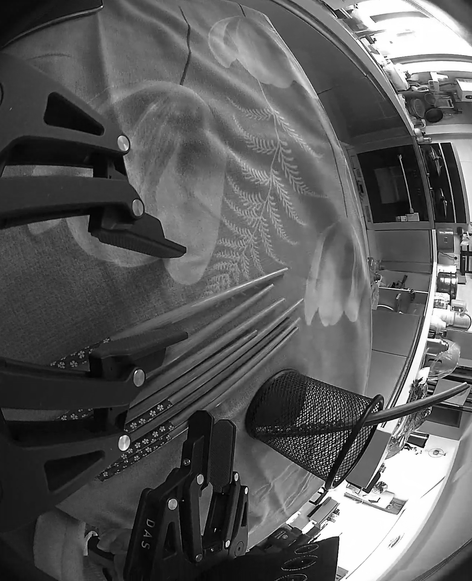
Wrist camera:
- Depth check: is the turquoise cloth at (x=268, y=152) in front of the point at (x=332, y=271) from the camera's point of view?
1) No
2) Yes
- 2) Yes
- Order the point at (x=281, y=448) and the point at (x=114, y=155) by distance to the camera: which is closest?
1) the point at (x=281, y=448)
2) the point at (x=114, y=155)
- 2) the point at (x=114, y=155)
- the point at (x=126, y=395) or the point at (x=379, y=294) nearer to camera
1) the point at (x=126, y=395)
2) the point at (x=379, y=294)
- 1) the point at (x=126, y=395)
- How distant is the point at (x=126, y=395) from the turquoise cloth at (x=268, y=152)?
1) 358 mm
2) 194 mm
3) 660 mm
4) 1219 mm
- 2) 194 mm
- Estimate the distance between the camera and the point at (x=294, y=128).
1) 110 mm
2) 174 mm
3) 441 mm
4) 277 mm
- 2) 174 mm
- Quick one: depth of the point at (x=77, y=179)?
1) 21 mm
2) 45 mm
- 2) 45 mm
